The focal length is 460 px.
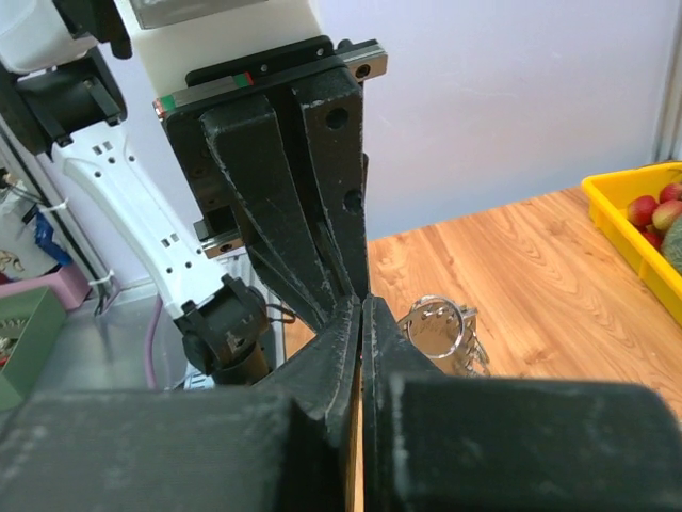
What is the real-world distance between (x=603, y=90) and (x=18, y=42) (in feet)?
2.591

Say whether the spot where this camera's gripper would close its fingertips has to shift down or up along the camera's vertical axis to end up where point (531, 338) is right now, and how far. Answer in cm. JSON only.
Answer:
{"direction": "down", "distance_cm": 8.0}

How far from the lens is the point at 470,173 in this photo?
78.5 cm

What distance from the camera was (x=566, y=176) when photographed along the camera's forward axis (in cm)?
81.2

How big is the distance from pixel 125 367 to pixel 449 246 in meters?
0.497

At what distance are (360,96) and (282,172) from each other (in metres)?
0.034

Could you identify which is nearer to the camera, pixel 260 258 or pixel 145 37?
pixel 145 37

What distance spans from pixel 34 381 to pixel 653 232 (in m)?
0.854

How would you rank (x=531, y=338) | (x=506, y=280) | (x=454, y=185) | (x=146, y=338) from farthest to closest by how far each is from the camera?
1. (x=454, y=185)
2. (x=146, y=338)
3. (x=506, y=280)
4. (x=531, y=338)

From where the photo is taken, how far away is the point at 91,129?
434 millimetres

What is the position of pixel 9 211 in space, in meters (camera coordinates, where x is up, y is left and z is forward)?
(0.065, 0.490, 0.692)

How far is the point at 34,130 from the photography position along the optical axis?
1.353 ft

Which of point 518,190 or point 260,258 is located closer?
point 260,258

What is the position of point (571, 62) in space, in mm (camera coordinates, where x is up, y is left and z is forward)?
(308, -368, 705)

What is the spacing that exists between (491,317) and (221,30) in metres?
0.505

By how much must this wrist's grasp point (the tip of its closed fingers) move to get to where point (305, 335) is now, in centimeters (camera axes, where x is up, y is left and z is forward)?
(-8.9, 4.8, 46.7)

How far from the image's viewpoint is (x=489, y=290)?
0.606m

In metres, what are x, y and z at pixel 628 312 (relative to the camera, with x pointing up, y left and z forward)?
(-0.066, -0.340, 0.523)

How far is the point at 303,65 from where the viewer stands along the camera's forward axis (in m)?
0.144

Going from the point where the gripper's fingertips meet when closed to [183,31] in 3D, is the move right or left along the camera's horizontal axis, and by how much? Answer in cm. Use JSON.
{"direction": "left", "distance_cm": 4.7}

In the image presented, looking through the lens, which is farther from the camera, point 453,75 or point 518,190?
point 518,190

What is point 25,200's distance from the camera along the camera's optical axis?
0.703 meters

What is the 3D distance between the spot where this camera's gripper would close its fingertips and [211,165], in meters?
0.066

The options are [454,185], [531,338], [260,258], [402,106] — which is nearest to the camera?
[260,258]

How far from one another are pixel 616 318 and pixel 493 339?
0.145 meters

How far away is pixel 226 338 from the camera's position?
45.4 centimetres

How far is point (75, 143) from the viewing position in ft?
1.396
